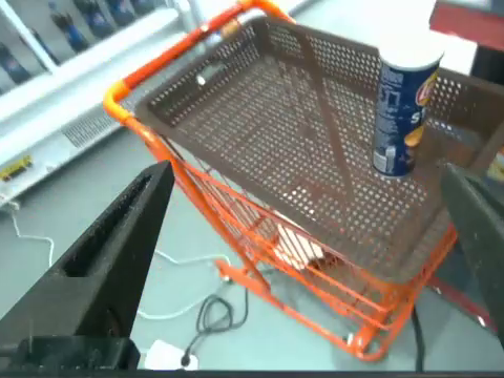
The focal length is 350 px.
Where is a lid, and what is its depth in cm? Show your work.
Position in the image: (411, 48)
Edges: (379, 49), (441, 45)
Apparent size = √((441 − 379)² + (49 − 45)²) = 62 px
Actual size ≈ 6.8 cm
Distance from the camera = focal length × actual size ÷ apparent size = 350 × 6.8 ÷ 62 = 38.4 cm
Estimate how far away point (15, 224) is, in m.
1.435
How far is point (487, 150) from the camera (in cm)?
45.8
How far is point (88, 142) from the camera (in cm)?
153.8
